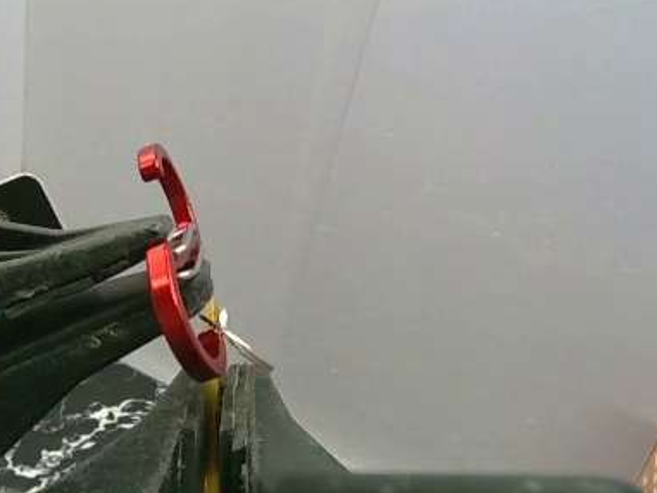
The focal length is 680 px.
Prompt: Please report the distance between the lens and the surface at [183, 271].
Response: 0.115 m

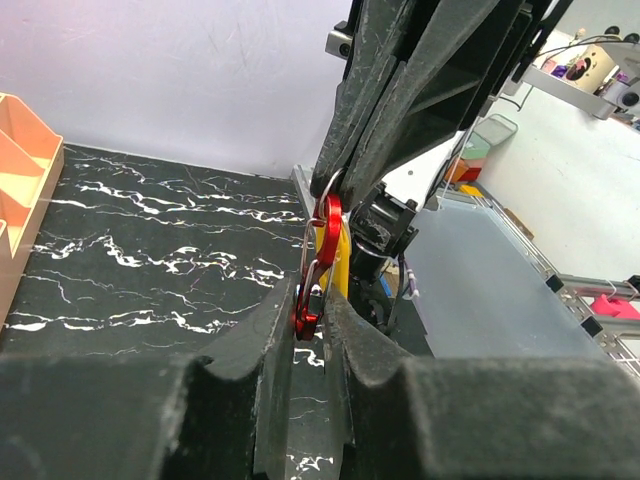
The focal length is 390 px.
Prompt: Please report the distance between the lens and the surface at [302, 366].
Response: 0.446 m

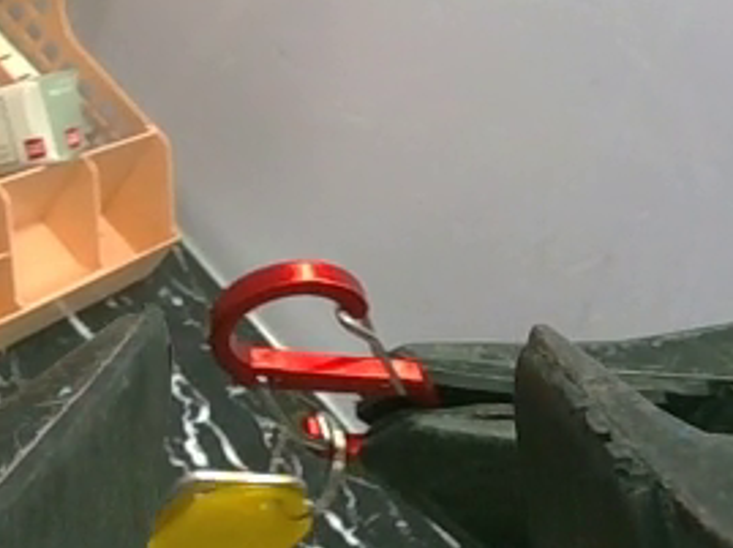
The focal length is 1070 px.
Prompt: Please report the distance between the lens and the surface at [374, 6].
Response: 0.762 m

